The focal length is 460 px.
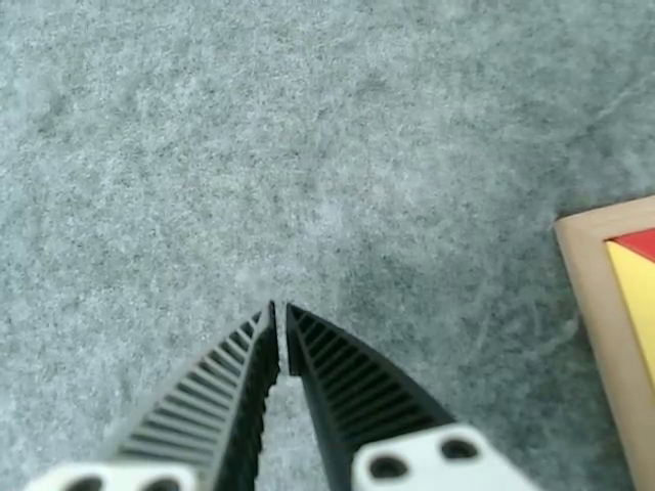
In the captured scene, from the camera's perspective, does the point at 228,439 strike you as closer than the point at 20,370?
Yes

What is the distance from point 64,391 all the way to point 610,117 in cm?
21.3

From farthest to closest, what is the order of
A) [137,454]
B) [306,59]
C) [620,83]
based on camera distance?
[306,59], [620,83], [137,454]

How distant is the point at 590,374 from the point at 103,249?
0.573ft

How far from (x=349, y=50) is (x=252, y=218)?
0.233 ft

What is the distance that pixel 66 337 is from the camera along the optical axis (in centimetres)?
17.8

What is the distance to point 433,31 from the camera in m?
0.162

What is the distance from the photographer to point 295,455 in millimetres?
153

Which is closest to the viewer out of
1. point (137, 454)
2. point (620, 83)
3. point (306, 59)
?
point (137, 454)

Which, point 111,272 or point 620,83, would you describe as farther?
point 111,272

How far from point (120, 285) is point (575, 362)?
0.159 metres

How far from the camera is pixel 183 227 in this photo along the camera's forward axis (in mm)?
174

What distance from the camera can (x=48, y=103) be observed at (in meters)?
0.195

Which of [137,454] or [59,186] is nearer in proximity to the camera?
[137,454]

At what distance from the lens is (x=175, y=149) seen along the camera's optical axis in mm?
180

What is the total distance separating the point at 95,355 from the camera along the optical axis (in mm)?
174

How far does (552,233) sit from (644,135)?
4.1 cm

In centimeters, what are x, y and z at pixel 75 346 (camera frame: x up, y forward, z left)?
(-3.5, 17.6, 9.7)

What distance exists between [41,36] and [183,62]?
7.3 cm

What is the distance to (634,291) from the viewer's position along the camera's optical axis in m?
0.131

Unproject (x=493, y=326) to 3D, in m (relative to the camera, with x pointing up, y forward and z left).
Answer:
(-0.023, 0.145, -0.052)

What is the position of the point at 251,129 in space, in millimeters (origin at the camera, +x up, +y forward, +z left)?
(47, 174, 29)

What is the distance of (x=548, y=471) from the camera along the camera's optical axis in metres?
0.136
